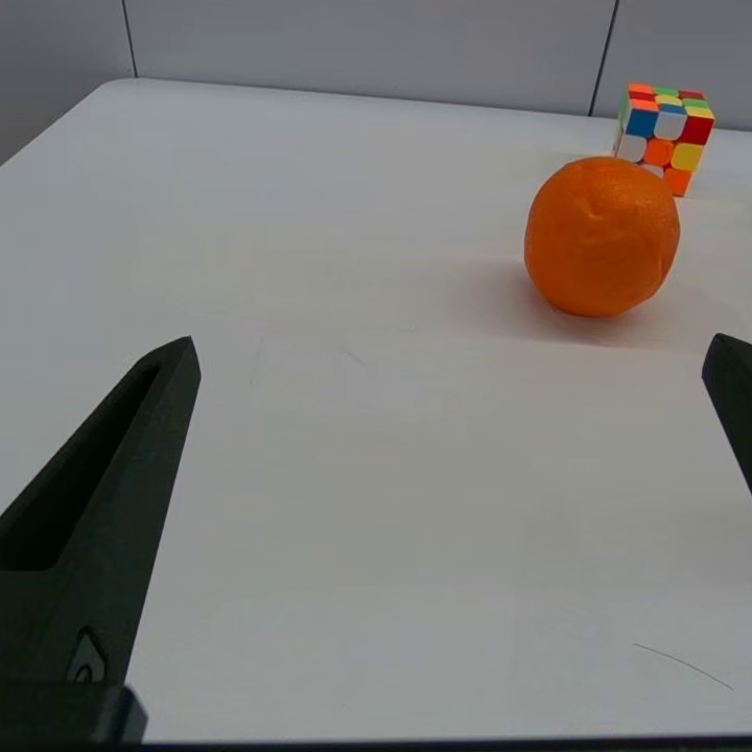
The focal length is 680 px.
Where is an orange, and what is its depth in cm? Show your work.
Position in the image: (602, 226)
Edges: (584, 315), (618, 159)
Span in the image = √((618 − 584)² + (315 − 159)²) = 160 px
Real span ≈ 7.6 cm
Distance from the camera = focal length × real span / span in the image = 680 × 7.6 / 160 = 32.3 cm
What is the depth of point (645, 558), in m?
0.241
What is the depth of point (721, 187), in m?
0.496
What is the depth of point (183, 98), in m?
0.562
